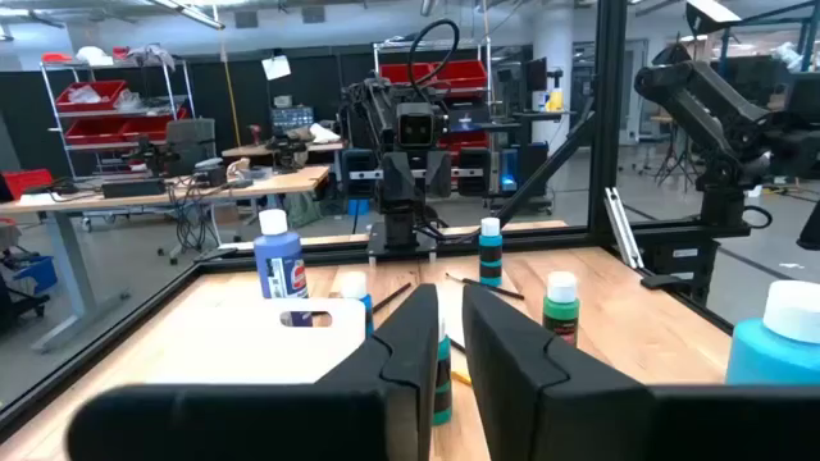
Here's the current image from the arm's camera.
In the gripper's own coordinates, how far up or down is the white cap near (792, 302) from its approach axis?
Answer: down by 1.8 in
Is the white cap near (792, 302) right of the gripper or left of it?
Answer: right
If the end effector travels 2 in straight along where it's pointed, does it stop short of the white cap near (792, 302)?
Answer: yes
